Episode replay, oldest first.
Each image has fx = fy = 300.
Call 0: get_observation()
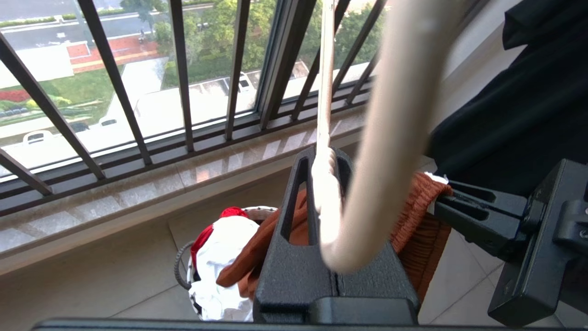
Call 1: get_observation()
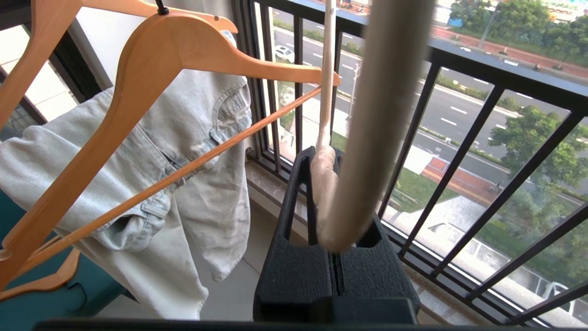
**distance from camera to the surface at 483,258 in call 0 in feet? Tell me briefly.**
The distance between the lens and the surface at 483,258 in call 0 is 4.8ft.

